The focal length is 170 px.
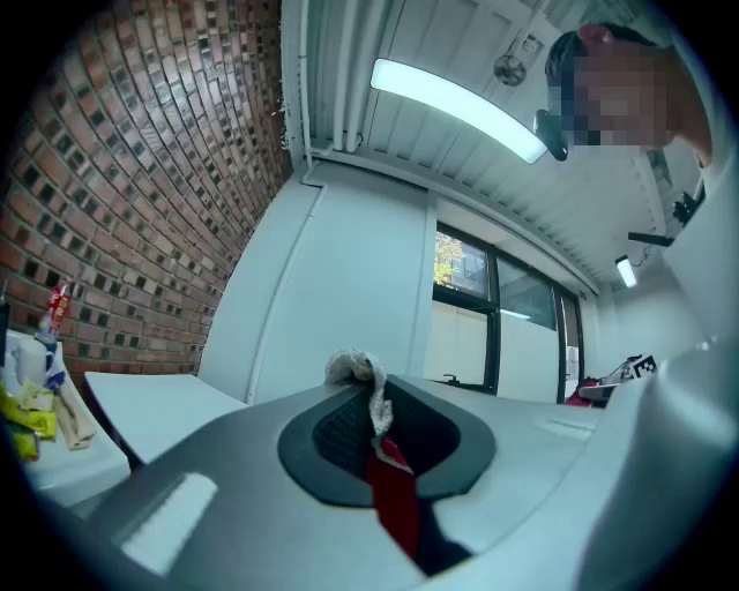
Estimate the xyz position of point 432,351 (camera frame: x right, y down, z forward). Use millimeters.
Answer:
(515, 512, 1405)

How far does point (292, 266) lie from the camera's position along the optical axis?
43.57 inches

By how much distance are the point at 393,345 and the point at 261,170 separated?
4.858 ft

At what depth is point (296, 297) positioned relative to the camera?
105.2 cm

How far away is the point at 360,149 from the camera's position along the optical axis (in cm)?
143.0

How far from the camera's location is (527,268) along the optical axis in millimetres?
1983

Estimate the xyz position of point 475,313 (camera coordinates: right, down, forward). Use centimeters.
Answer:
(104.1, 22.0, 161.2)

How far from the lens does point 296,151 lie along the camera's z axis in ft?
4.084

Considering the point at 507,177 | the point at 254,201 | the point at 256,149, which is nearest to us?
the point at 256,149

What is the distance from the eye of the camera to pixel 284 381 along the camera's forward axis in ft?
2.904

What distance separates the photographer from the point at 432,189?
1.550 meters

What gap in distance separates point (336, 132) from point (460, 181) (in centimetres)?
130.2

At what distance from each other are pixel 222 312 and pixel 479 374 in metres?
2.160

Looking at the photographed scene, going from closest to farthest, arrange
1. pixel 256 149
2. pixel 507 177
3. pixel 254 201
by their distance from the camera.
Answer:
pixel 256 149 < pixel 254 201 < pixel 507 177

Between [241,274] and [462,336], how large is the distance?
6.153 feet

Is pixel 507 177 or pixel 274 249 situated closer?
pixel 274 249

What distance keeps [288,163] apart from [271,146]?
302 mm

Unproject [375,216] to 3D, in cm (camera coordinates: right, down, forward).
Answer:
(3.1, -61.8, 136.5)

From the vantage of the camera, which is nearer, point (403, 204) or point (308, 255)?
point (308, 255)

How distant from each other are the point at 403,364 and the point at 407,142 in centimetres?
188.9

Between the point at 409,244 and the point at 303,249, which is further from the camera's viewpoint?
the point at 409,244

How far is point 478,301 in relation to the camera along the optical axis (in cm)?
157.1

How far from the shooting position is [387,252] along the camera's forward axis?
127.5cm
